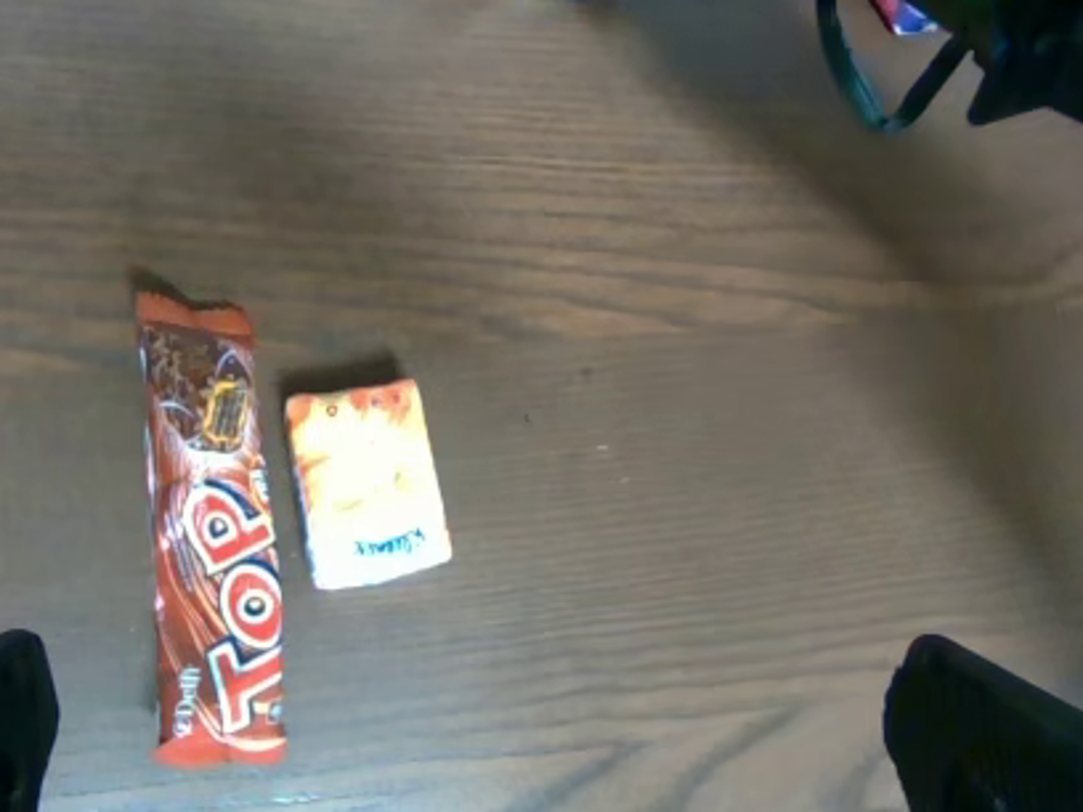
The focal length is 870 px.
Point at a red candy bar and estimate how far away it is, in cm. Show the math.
Pixel: (213, 537)
Opposite edges: (202, 309), (221, 762)
Apparent size = sqrt((221 - 202)**2 + (762 - 309)**2) = 453 px
True size ~ 17.3 cm
Distance = focal length * true size / apparent size = 870 * 17.3 / 453 = 33.2 cm
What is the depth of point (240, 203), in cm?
38.0
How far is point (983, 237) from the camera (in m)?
0.492
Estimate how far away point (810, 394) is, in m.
0.434
